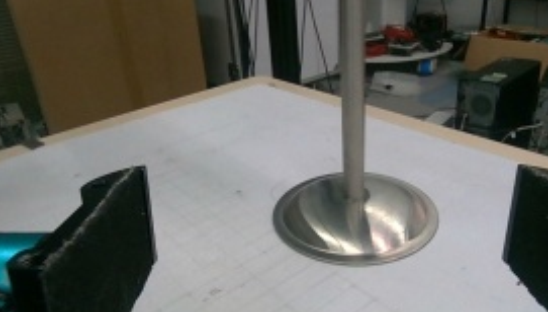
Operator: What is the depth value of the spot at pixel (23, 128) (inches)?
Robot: 94.1 in
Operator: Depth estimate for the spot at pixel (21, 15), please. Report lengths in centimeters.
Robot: 174.1 cm
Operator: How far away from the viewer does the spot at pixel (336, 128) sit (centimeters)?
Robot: 58.6 cm
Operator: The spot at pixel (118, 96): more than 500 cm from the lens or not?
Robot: no
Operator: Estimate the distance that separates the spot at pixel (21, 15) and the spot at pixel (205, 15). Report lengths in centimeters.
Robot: 97.8 cm
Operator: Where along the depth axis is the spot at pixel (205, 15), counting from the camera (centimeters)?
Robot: 247.4 cm
